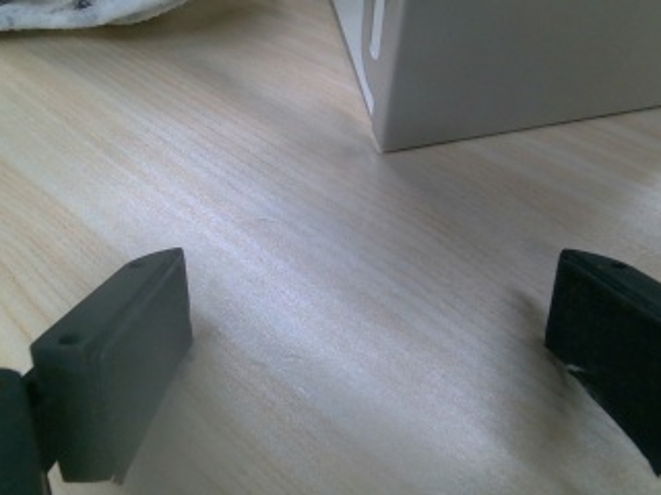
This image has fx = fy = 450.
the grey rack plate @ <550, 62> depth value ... 114 millimetres
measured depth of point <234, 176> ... 125 millimetres
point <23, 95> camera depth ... 140 millimetres
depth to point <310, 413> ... 95 millimetres
